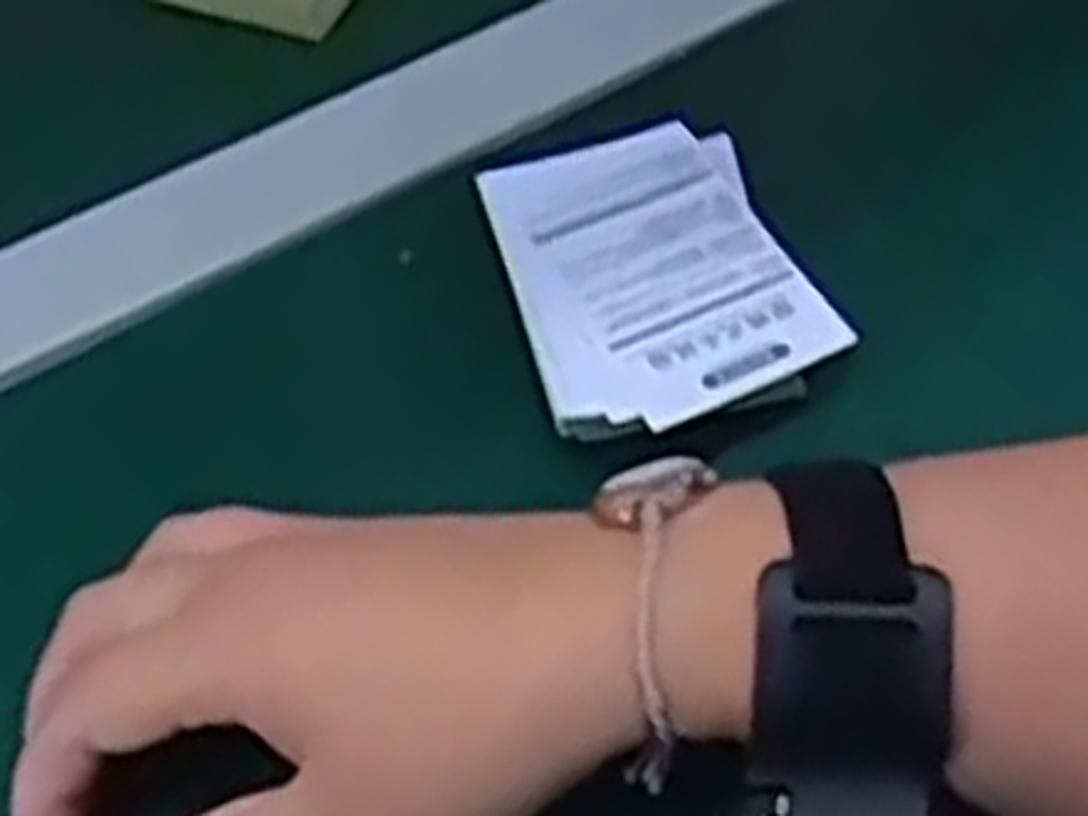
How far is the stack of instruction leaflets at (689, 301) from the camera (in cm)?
46.4
